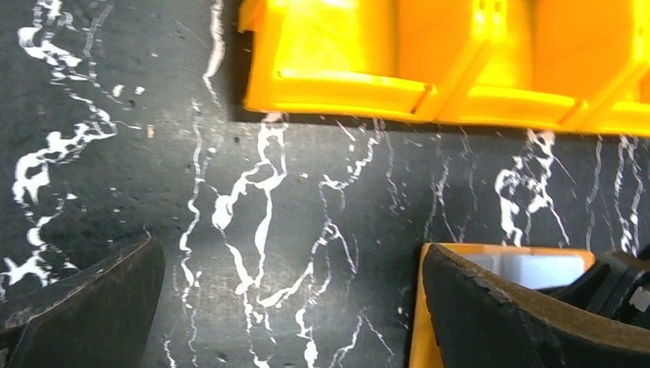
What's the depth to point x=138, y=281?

4.8 in

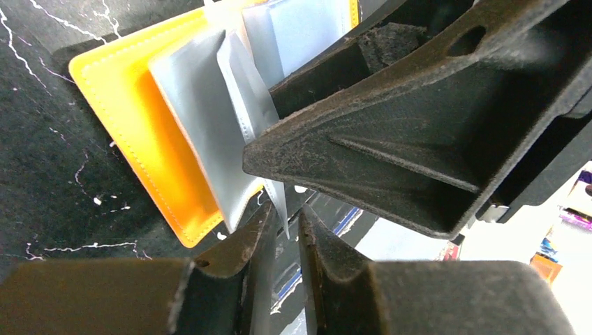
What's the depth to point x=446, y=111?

3.5 in

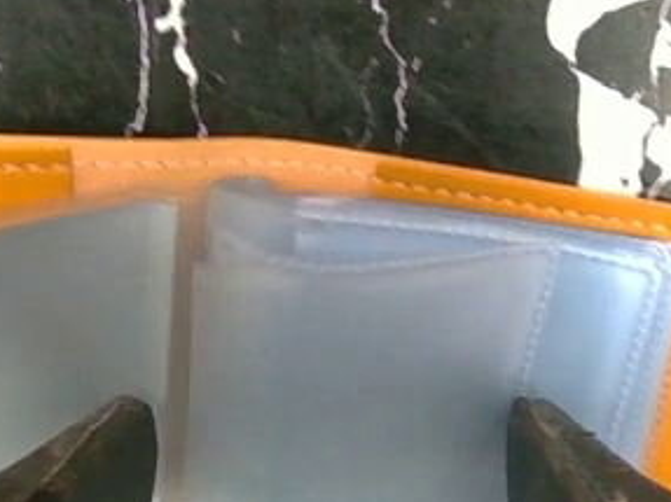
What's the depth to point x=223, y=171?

5.4 in

